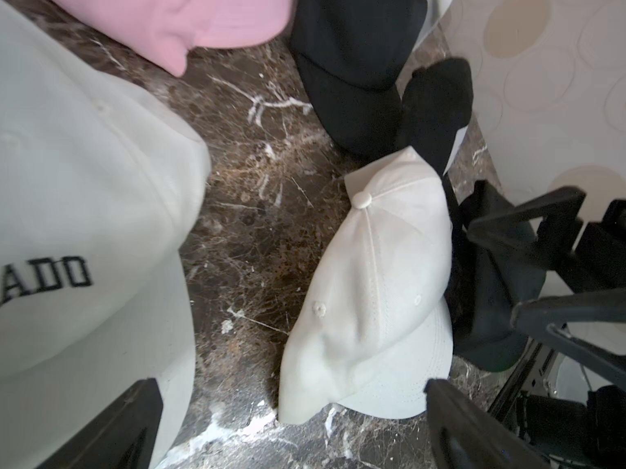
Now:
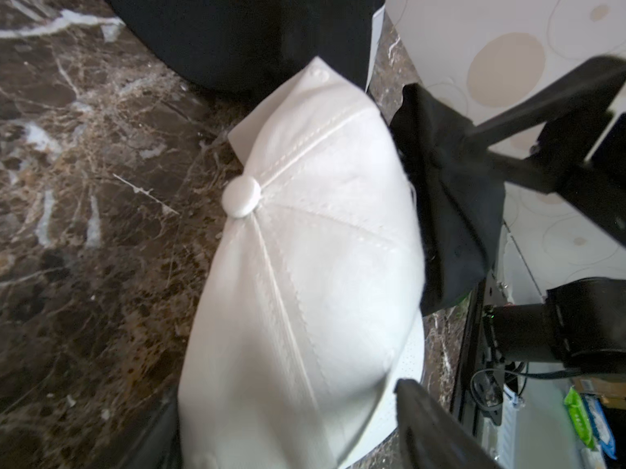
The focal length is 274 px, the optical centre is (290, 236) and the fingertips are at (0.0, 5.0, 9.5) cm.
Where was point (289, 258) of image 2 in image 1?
[379, 230]
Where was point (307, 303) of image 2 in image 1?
[384, 251]
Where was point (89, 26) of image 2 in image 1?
[298, 106]
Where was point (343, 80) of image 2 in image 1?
[423, 161]
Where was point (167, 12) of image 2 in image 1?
[336, 106]
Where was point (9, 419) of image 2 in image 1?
[233, 262]
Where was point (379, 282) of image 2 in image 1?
[421, 256]
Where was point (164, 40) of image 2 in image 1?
[330, 120]
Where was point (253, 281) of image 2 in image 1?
[361, 235]
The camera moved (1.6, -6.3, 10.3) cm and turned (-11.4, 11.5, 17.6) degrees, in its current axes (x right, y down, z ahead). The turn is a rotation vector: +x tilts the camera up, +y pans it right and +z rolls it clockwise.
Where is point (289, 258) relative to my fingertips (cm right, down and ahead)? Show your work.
In image 1: (379, 230)
Lens distortion: small
With the camera's turn undone = (379, 230) rotated by (11.4, -11.5, -17.6) degrees = (310, 158)
Shift in y = 158 − 258 = -100 px
Pixels from centre = 158 − 236 = -78 px
Depth = (focal length × move down − pixels from centre × move ahead) / shift = (274 × (-6.3) − (-78) × 10.3) / (-100) = (-1726.2 − (-803.4)) / (-100) = -922.8 / (-100) = 9.2 cm
Right of the camera = (x − centre x) × depth / focal length = (289 − 290) × 9.2 / 274 = 0.0 cm
Down from the camera = (y − centre y) × depth / focal length = (258 − 236) × 9.2 / 274 = 0.7 cm
From the fingertips = (right, down, depth) − fingertips = (0.0, 0.7, 9.2) − (0.0, 5.0, 9.5) = (0.0, -4.3, -0.3) cm
Between the fingers? no
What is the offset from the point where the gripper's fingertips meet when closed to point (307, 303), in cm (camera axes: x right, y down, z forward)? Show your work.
In image 1: (384, 251)
Lens distortion: small
With the camera's turn undone = (384, 251) rotated by (11.4, -11.5, -17.6) degrees = (319, 177)
Shift in y = 177 − 303 = -126 px
Pixels from centre = 177 − 236 = -59 px
Depth = (focal length × move down − pixels from centre × move ahead) / shift = (274 × (-6.3) − (-59) × 10.3) / (-126) = (-1726.2 − (-607.7)) / (-126) = -1118.5 / (-126) = 8.9 cm
Right of the camera ≈ 0.5 cm
Down from the camera ≈ 2.0 cm
From the fingertips = (right, down, depth) − fingertips = (0.5, 2.0, 8.9) − (0.0, 5.0, 9.5) = (0.5, -3.0, -0.6) cm
Between the fingers? no
